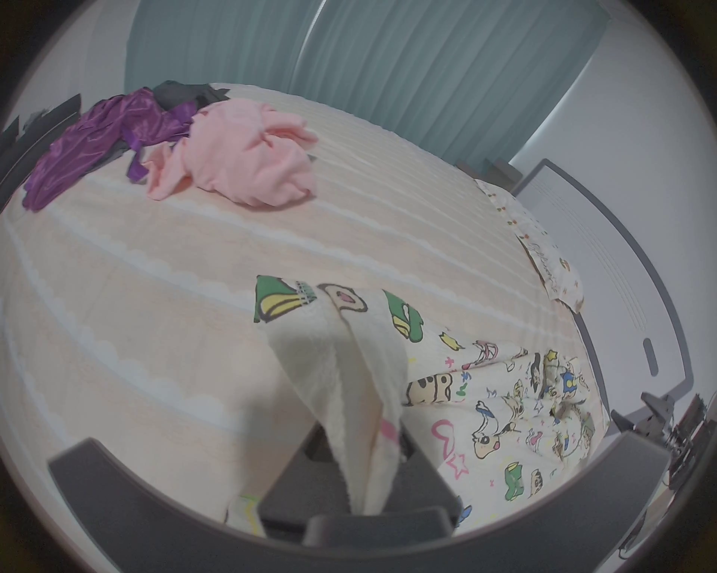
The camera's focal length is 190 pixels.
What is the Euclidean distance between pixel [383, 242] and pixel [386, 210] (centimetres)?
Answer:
Around 8 cm.
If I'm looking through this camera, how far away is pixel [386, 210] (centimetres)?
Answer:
Around 28 cm.
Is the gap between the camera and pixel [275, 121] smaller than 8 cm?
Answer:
No.
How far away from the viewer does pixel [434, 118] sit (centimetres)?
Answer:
Around 98 cm.
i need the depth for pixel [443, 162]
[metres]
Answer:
Around 0.89 m.
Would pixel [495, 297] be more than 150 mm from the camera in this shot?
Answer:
Yes.
